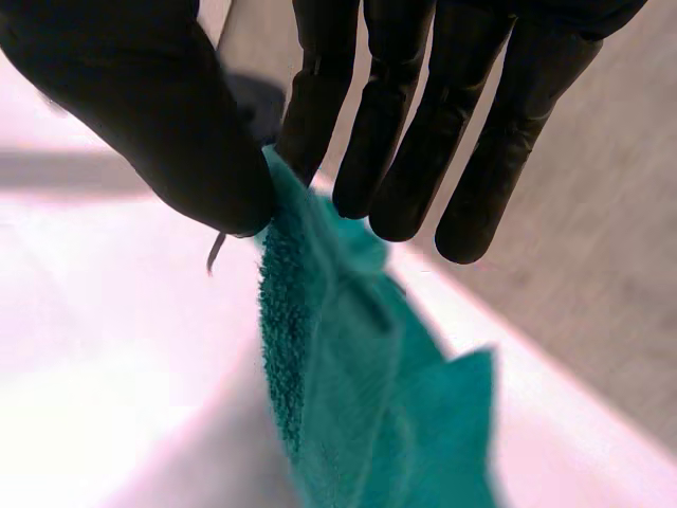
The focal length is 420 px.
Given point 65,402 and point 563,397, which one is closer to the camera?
point 65,402

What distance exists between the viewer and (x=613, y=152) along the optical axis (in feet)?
1.833

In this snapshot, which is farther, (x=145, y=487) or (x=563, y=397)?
(x=563, y=397)

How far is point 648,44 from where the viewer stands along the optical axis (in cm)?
51.9

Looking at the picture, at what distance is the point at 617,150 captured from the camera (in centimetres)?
55.5

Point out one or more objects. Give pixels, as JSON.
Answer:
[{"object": "green towel", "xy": [349, 401]}]

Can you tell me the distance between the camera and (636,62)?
52.9 cm

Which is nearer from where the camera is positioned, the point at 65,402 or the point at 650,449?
the point at 65,402

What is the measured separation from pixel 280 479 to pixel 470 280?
50.8 centimetres

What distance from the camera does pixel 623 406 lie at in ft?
1.979

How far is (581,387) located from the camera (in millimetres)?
589

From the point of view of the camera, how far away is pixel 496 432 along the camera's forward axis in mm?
418

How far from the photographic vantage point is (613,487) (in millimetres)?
436

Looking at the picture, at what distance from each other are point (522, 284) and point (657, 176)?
228 millimetres

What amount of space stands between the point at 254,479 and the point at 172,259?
8.78 inches

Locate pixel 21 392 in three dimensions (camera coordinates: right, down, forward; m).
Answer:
(-0.191, 0.086, 0.252)

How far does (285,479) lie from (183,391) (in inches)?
3.72

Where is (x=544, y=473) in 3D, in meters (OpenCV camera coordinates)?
(0.204, 0.217, 0.402)
